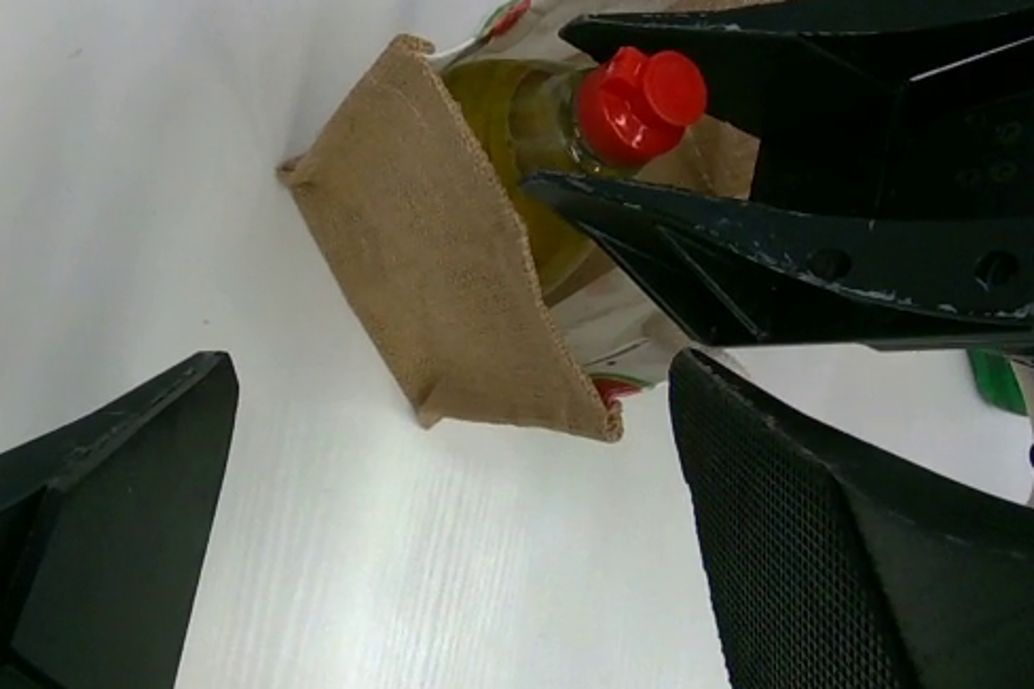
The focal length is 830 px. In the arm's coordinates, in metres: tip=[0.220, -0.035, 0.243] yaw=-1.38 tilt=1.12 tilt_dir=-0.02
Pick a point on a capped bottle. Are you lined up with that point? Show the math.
Capped bottle: at (637, 106)
Going straight down, the gripper lands at: (244, 409)
Offset right in the image ~ 0.068 m
Offset up in the image ~ 0.074 m
Image right, in the arm's axes = (cos(yaw), sin(yaw)) = (cos(-1.38), sin(-1.38)) = (0.190, -0.982)
Image up, in the arm's axes = (-sin(yaw), cos(yaw)) = (0.982, 0.190)
Move = offset right * image right + offset up * image up = 0.068 * (0.190, -0.982) + 0.074 * (0.982, 0.190) = (0.086, -0.053) m
New position = tip + move = (0.220, -0.035) + (0.086, -0.053) = (0.306, -0.088) m
Length of the move = sqrt(0.086**2 + (-0.053)**2) = 0.101 m
Lined up (within 0.02 m)? 0.101 >= 0.02, so no
